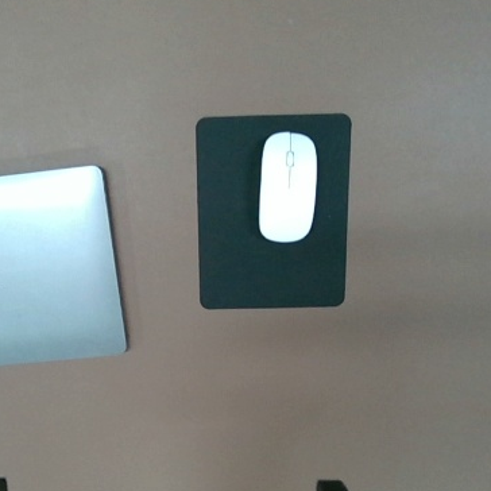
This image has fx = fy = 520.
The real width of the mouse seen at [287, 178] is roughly 2.2 in.
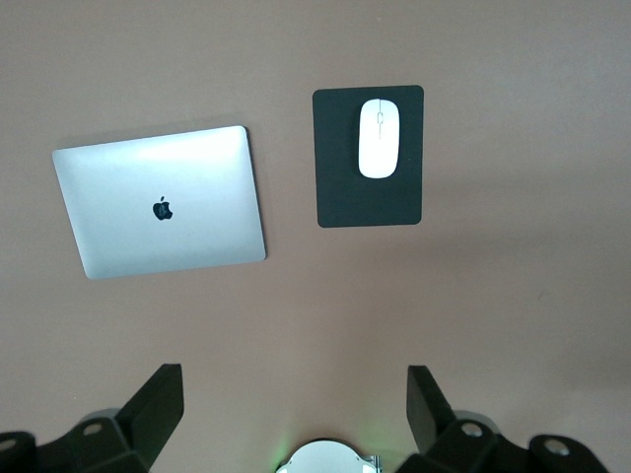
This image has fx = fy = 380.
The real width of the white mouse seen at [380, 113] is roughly 2.3 in.
